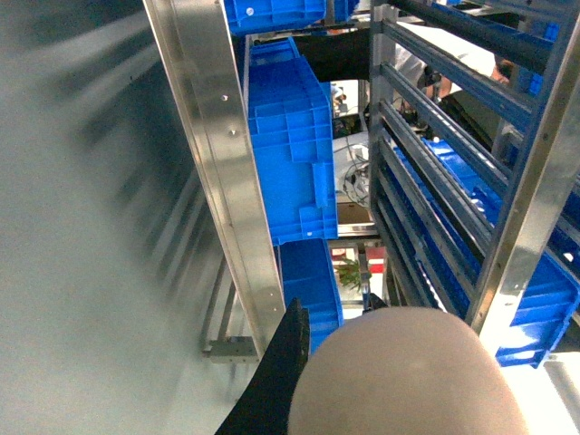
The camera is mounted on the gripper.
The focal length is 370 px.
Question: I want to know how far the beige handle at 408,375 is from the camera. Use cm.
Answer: Approximately 7cm.

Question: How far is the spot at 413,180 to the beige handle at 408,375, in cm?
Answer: Approximately 137cm.

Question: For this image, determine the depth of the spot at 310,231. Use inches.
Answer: Approximately 32in.

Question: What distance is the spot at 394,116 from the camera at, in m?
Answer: Approximately 1.43m.

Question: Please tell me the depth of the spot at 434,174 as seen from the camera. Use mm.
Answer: Approximately 1120mm.

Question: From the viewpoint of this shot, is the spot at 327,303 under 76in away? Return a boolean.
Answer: True

